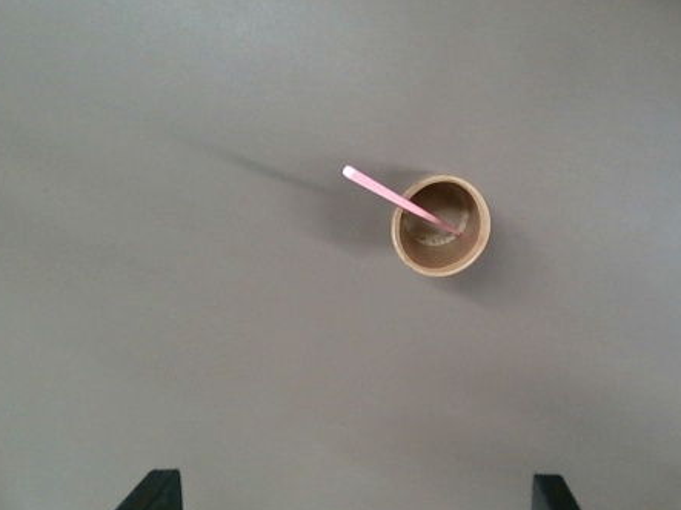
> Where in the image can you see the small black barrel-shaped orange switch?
No small black barrel-shaped orange switch in this image.
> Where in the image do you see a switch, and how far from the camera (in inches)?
Switch not visible.
